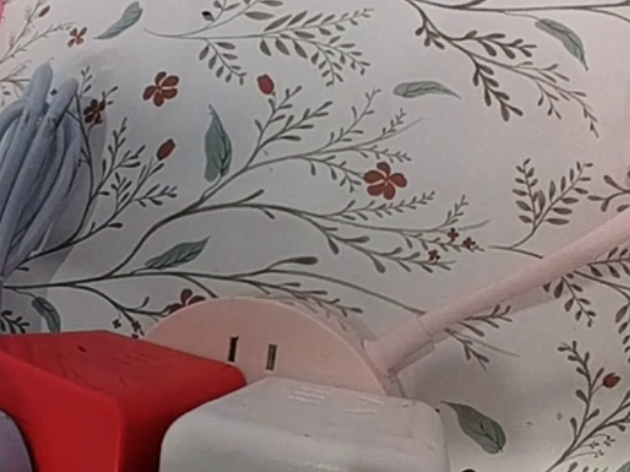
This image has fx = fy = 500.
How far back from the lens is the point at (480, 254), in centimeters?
I'd estimate 16.7 cm.
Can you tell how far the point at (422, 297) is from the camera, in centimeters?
I'd estimate 16.9 cm.
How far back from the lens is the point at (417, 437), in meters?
I'd estimate 0.092 m.
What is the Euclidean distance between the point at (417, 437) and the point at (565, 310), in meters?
Estimated: 0.096 m.
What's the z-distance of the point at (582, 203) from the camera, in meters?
Approximately 0.162 m.
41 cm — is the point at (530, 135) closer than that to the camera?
Yes
